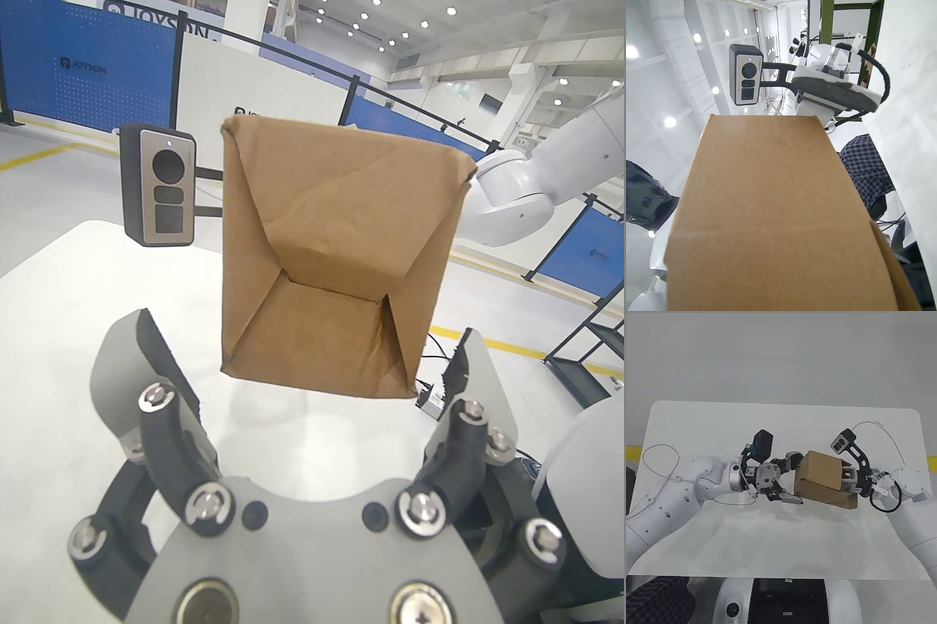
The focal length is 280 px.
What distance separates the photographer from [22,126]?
2396mm

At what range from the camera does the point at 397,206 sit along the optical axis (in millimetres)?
83

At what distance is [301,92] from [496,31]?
12.738 feet

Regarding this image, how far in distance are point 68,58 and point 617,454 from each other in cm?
374.8

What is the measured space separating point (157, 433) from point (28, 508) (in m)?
0.26

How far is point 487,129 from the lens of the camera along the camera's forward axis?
4.21 m

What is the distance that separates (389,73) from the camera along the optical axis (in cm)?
477.9

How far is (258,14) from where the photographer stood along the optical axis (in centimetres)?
292.6

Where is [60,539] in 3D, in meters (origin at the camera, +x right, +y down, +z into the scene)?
(-0.191, 0.173, 0.194)

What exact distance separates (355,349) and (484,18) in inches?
241.40

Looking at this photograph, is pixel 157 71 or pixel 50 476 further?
pixel 157 71

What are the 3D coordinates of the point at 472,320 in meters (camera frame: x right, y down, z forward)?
(1.250, 0.061, 2.154)

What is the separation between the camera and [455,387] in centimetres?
9.5

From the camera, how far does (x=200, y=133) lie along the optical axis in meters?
2.54

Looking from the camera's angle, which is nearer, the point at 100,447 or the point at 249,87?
the point at 100,447

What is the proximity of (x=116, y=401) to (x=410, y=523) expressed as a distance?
84 millimetres

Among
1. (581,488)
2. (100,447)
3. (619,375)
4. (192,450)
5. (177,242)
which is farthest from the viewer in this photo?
(619,375)

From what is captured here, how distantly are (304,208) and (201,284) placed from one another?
447mm

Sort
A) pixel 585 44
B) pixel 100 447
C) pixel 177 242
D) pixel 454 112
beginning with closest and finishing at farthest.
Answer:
pixel 177 242, pixel 100 447, pixel 585 44, pixel 454 112

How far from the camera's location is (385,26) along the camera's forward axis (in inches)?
173.65

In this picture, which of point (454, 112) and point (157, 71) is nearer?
point (157, 71)

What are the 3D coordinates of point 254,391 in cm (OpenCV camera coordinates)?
(-7.3, 10.1, 35.8)

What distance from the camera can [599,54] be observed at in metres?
2.81
